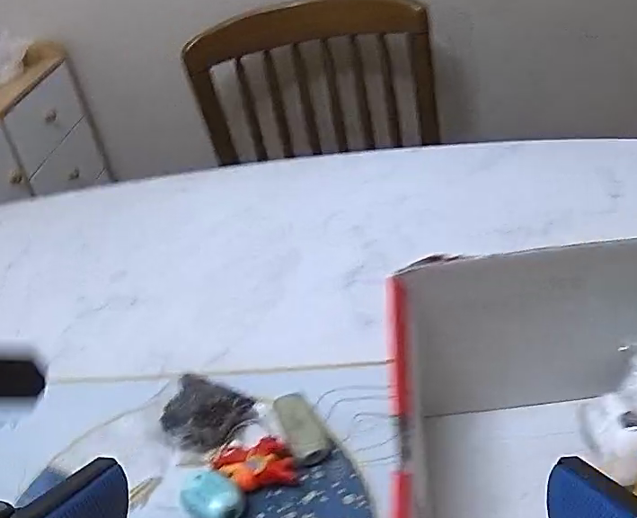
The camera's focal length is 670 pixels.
[request] Can you see whether the surface at (632, 121) or the surface at (423, 213) is farther from the camera? Reply in plain English.
[reply] The surface at (632, 121) sits farther back.
[request] Measure the surface at (295, 338) to the surface at (423, 213), straight line. Reply in plain English.
[reply] Estimated: 6.4 inches.
[request] Find the distance between the surface at (333, 388) and the camera. Reply in plain English.
[reply] Close to 16.0 inches.
[request] So how far is the surface at (473, 444) from the surface at (159, 386)? Reply in plain English.
[reply] approx 8.6 inches
[request] camera to the surface at (51, 86) longer than camera to the surface at (473, 444)? Write 1 for yes and 0 for no.
[reply] 1
[request] For this image, determine the depth of the surface at (159, 386). Reply in plain English.
[reply] Its depth is about 17.6 inches.
[request] Work out how far the surface at (295, 338) is from the camera's viewpoint. Reply in plain English.
[reply] It's about 17.9 inches away.
[request] Give an estimate of the distance between the surface at (333, 388) and the surface at (51, 86). Reply in plain English.
[reply] It's about 39.9 inches.
